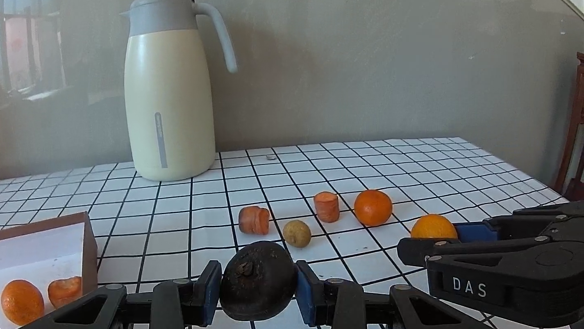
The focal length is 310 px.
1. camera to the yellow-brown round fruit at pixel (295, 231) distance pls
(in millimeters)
290 millimeters
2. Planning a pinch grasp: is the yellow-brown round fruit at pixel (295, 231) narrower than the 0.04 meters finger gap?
yep
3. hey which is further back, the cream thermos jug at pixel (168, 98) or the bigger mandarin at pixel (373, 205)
the cream thermos jug
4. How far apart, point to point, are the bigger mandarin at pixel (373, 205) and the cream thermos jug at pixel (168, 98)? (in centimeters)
29.1 centimeters
